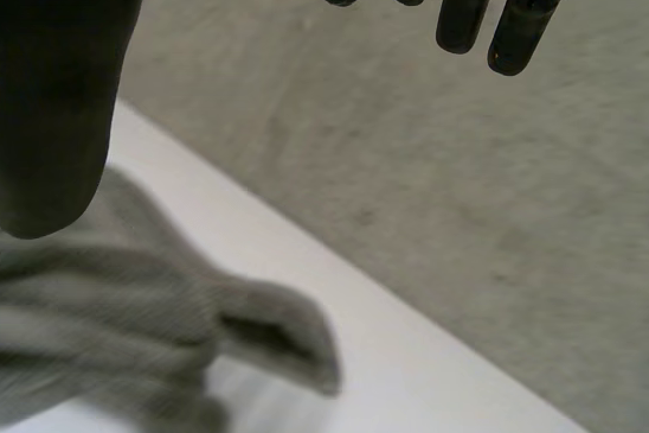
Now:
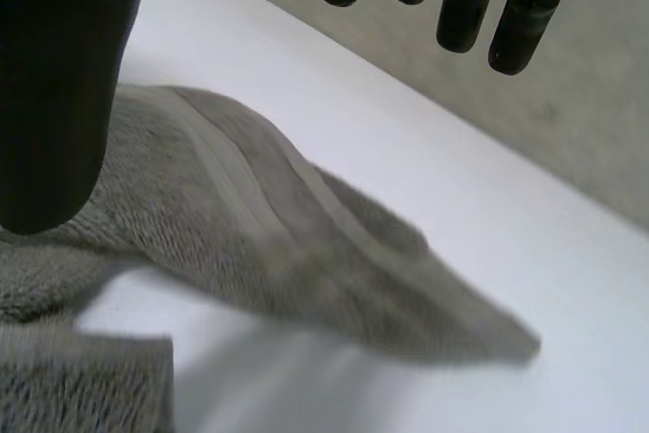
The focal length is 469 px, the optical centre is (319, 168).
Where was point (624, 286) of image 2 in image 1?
[424, 401]
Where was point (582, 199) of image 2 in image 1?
[394, 302]
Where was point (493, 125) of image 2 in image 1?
[314, 225]
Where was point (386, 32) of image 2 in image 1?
[212, 125]
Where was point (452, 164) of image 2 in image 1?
[265, 273]
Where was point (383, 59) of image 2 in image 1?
[208, 152]
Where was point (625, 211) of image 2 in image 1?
[432, 312]
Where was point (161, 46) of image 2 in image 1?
out of view
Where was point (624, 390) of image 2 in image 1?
out of view
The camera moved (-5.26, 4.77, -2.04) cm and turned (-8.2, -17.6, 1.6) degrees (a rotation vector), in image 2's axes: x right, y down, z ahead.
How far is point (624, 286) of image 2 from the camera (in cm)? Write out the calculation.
In image 1: (424, 401)
Lens distortion: small
Without the rotation = (424, 401) rotated by (8.2, 17.6, -1.6) degrees = (586, 340)
Disparity in y = 340 - 286 = 54 px
Pixels from centre = 340 - 168 = 172 px
Depth = (focal length * move down - pixels from centre * move ahead) / disparity = (469 * 4.77 - 172 * (-2.04)) / 54 = (2237.13 - (-350.88)) / 54 = 2588.01 / 54 = 47.9 cm
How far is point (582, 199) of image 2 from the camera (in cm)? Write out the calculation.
In image 1: (394, 302)
Lens distortion: small
Without the rotation = (394, 302) rotated by (8.2, 17.6, -1.6) degrees = (553, 237)
Disparity in y = 237 - 199 = 38 px
Pixels from centre = 237 - 168 = 69 px
Depth = (focal length * move down - pixels from centre * move ahead) / disparity = (469 * 4.77 - 69 * (-2.04)) / 38 = (2237.13 - (-140.76)) / 38 = 2377.89 / 38 = 62.6 cm
